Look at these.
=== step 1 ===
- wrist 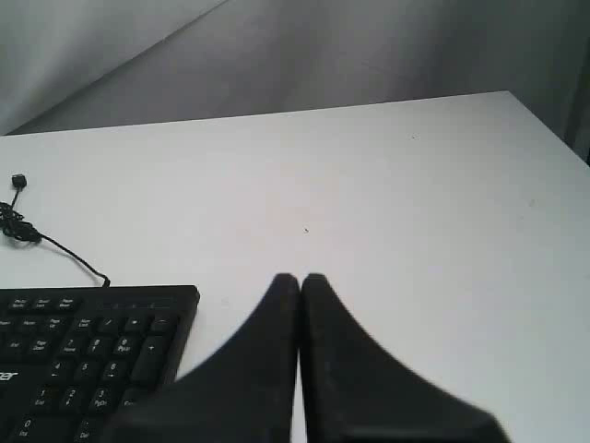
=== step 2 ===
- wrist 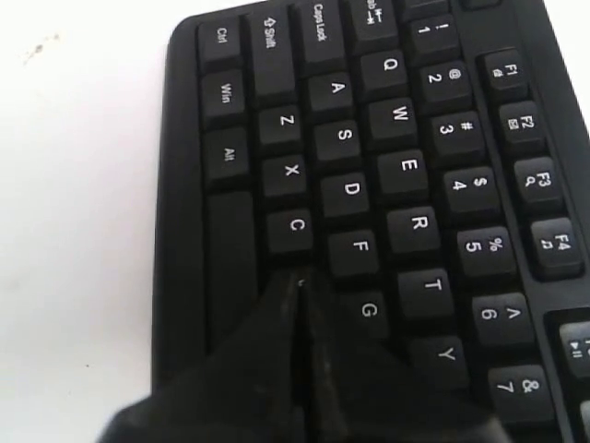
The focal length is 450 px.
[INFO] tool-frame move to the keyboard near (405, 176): 3 centimetres right; 3 centimetres up; 4 centimetres forward
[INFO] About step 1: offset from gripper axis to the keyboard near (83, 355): 14 centimetres left; 13 centimetres down
